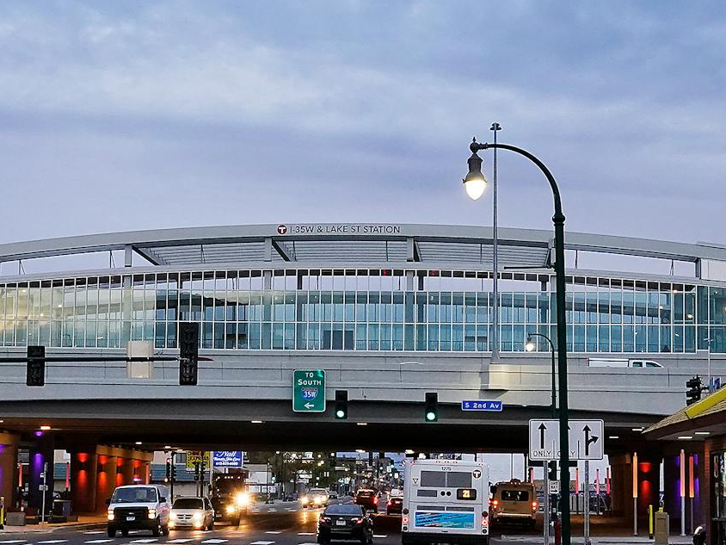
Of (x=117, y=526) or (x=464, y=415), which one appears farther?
(x=464, y=415)

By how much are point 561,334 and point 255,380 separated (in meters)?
40.4

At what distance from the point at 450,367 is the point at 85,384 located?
16377 mm

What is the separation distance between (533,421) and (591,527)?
52.0 metres

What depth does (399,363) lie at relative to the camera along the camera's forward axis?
211ft

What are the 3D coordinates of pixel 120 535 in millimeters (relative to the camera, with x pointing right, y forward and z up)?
(-9063, 52599, -9822)

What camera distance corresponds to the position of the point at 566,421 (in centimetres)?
2352

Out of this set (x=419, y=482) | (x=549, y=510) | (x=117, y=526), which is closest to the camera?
(x=549, y=510)

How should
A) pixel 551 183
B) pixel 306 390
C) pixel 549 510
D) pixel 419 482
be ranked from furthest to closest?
pixel 306 390, pixel 419 482, pixel 549 510, pixel 551 183

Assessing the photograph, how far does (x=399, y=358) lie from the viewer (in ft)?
248

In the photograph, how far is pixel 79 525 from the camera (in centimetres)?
6546

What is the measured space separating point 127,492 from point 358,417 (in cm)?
1503

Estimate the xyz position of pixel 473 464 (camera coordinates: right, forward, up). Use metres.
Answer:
(3.29, 41.93, -5.71)

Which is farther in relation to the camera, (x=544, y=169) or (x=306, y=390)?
(x=306, y=390)

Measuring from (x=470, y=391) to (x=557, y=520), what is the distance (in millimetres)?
22287

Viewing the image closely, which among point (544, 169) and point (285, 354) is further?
point (285, 354)

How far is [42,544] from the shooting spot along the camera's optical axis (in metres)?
43.4

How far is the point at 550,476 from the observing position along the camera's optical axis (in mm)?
40973

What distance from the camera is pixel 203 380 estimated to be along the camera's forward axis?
6325cm

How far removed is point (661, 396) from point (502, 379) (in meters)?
7.21

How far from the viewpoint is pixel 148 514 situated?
52158mm

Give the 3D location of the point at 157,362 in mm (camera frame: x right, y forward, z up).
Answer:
(-10312, 70826, -4500)

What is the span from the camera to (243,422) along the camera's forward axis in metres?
68.1
